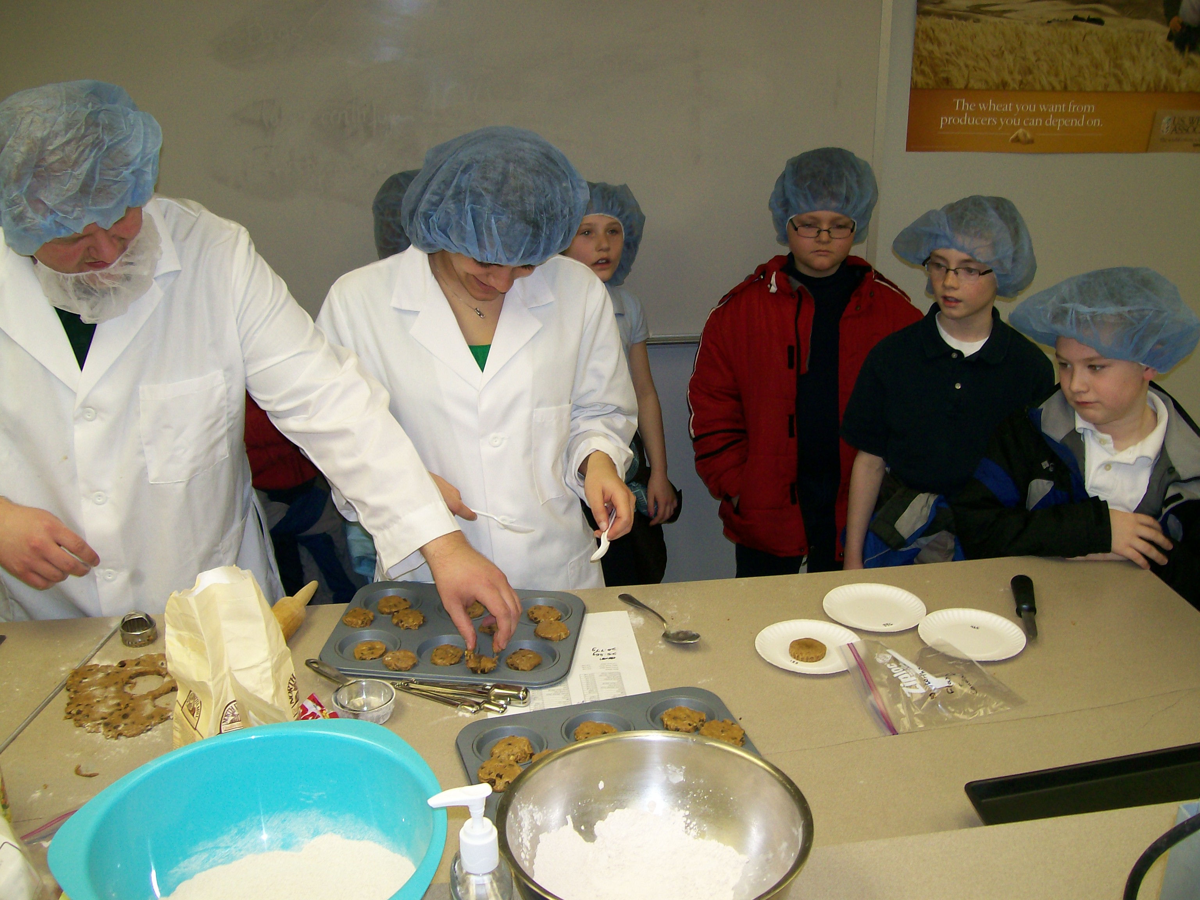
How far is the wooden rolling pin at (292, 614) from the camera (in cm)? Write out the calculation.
Edges: (318, 581), (280, 627)
Physical size across the view ~ 10.7 cm
Apparent size = sqrt((318 - 280)**2 + (627 - 581)**2) = 60 px
Focal length ~ 830 px
Depth = focal length * physical size / apparent size = 830 * 10.7 / 60 = 148.0 cm
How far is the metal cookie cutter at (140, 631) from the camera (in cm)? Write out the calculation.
Edges: (119, 629), (156, 629)
Physical size across the view ~ 6.8 cm
Apparent size = 156 - 119 = 37 px
Depth = focal length * physical size / apparent size = 830 * 6.8 / 37 = 152.5 cm
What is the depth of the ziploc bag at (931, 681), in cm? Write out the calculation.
Edges: (840, 647), (1022, 702)
Physical size across the view ~ 31.1 cm
Apparent size = sqrt((1022 - 840)**2 + (702 - 647)**2) = 190 px
Depth = focal length * physical size / apparent size = 830 * 31.1 / 190 = 135.9 cm
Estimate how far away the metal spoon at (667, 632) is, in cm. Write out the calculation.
Edges: (617, 595), (697, 642)
Physical size across the view ~ 16.5 cm
Apparent size = sqrt((697 - 617)**2 + (642 - 595)**2) = 93 px
Depth = focal length * physical size / apparent size = 830 * 16.5 / 93 = 147.3 cm
